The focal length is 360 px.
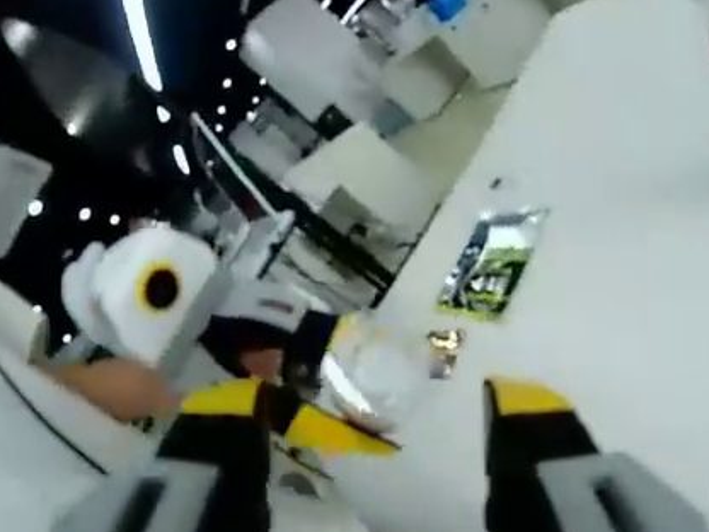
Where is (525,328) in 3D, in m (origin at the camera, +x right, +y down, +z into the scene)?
(0.162, 0.063, 0.312)

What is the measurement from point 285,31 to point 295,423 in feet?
16.168

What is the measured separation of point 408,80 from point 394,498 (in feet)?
12.299

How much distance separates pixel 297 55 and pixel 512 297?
15.164 ft

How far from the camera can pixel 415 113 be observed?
140.15 inches

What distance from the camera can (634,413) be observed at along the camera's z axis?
0.176 metres

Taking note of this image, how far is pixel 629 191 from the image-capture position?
0.279 m

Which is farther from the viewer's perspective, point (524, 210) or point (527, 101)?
point (527, 101)

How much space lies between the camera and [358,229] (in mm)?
2311

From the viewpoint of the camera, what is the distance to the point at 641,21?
1.198 ft

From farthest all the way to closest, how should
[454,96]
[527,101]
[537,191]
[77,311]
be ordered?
[454,96] → [527,101] → [537,191] → [77,311]

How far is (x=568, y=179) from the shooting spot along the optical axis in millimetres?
370

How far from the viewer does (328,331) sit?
0.178 metres

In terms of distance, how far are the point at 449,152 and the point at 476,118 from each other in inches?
15.19

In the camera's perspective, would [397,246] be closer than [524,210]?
No

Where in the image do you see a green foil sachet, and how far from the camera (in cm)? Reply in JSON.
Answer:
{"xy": [488, 265], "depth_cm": 40.9}

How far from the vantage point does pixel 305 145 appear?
16.893 feet

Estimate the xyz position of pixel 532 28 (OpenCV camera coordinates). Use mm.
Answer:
(1264, -1669, 1890)
